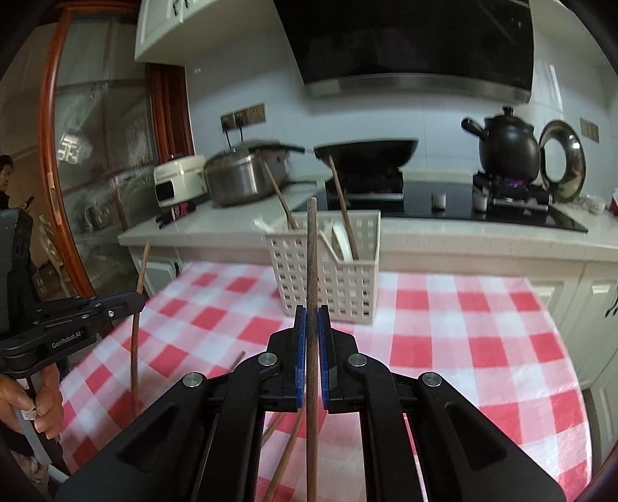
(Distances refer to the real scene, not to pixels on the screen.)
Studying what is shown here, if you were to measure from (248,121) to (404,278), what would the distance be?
99.5 centimetres

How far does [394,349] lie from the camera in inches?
11.19

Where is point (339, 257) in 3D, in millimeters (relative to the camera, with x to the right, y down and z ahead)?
(41, 3, 340)

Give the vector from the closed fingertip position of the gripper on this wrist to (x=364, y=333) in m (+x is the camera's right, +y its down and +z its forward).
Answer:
(0.075, 0.075, 0.194)

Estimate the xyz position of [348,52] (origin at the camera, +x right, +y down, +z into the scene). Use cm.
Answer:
(13.0, -69.1, 58.4)

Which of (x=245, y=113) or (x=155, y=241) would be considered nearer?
(x=155, y=241)

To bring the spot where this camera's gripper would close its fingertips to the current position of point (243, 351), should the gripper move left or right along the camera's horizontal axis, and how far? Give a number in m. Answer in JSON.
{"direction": "left", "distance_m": 0.098}

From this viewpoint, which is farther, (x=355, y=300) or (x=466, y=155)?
(x=466, y=155)

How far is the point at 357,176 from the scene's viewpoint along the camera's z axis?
626 millimetres

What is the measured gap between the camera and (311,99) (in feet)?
2.798

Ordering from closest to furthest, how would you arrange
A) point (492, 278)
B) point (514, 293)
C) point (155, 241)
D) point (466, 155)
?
1. point (514, 293)
2. point (492, 278)
3. point (155, 241)
4. point (466, 155)

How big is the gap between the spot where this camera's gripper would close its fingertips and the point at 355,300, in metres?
0.203

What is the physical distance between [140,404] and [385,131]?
1071 millimetres

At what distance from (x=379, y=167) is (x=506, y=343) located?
50.0 cm

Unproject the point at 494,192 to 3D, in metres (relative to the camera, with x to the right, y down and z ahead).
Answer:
(0.489, -0.167, 0.477)

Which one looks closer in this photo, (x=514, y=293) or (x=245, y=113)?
(x=514, y=293)

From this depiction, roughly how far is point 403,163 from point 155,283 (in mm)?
985

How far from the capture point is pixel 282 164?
0.852 metres

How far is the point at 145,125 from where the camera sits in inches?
36.34

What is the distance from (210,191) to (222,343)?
23.81 inches

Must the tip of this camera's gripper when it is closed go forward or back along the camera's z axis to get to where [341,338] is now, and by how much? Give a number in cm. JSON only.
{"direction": "back", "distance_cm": 3.2}

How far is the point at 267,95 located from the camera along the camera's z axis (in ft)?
2.937

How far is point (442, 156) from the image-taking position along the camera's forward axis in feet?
2.591

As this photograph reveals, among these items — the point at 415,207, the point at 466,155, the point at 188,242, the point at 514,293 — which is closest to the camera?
the point at 514,293

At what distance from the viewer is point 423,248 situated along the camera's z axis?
0.389 m

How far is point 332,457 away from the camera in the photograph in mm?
167

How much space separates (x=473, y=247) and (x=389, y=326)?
0.697ft
